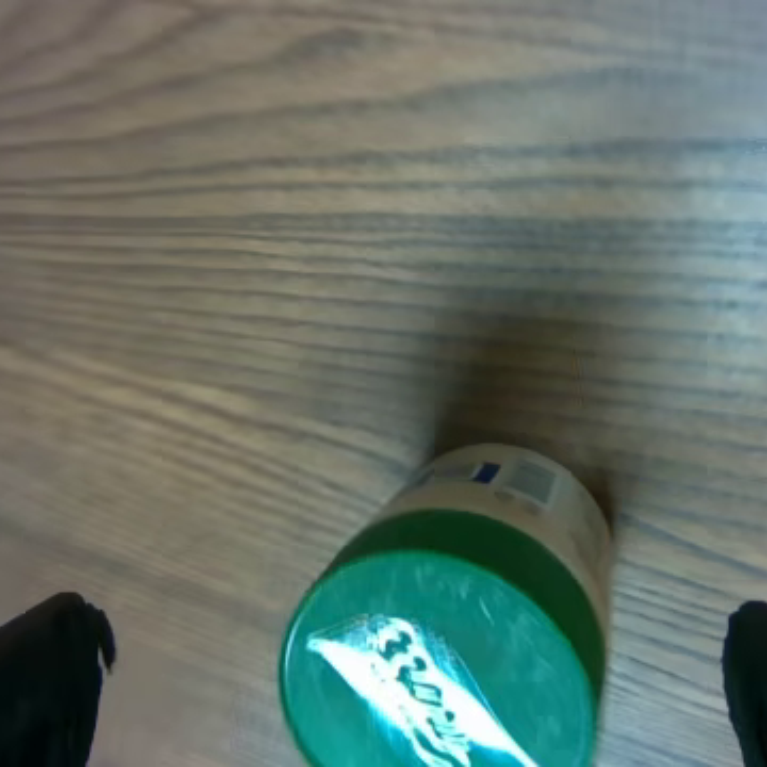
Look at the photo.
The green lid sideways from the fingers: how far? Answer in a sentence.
The off-center distance of the green lid from the gripper centerline is 0.1 inches to the right.

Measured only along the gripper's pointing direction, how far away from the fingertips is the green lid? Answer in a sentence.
The gripper's remaining advance to be level with the green lid is 0.9 inches.

